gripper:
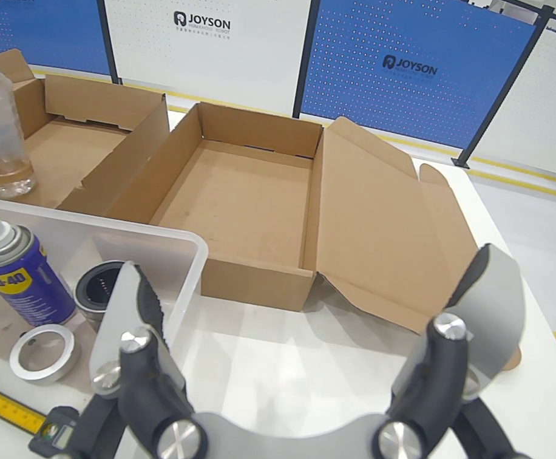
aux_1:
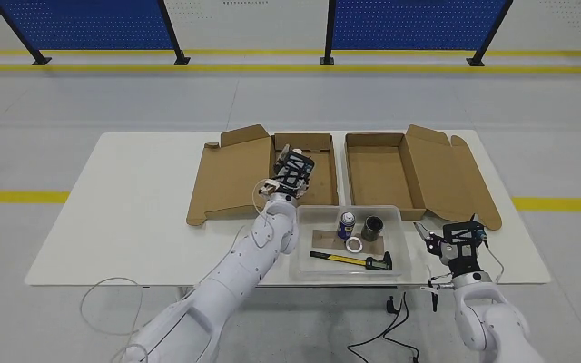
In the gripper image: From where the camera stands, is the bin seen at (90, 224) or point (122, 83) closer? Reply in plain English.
The bin seen at (90, 224) is in front.
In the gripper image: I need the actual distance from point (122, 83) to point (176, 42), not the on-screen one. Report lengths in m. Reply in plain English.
~0.63 meters
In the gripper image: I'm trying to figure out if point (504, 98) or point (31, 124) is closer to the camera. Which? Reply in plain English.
Point (31, 124), I think.
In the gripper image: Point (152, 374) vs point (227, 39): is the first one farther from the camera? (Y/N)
N
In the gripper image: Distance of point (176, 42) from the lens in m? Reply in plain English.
Around 2.21 meters.
